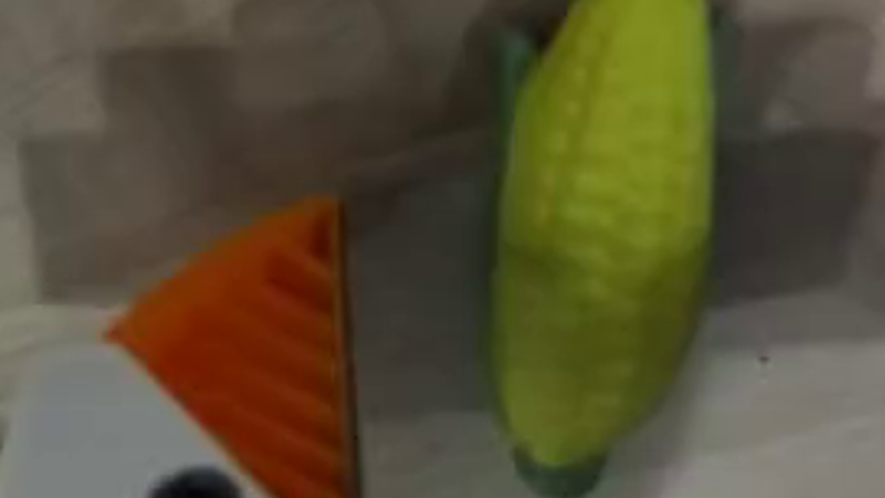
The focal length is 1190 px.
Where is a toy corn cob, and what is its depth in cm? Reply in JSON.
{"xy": [608, 158], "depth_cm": 17.8}
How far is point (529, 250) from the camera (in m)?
0.185
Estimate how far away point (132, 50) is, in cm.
19.3
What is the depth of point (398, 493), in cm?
24.3
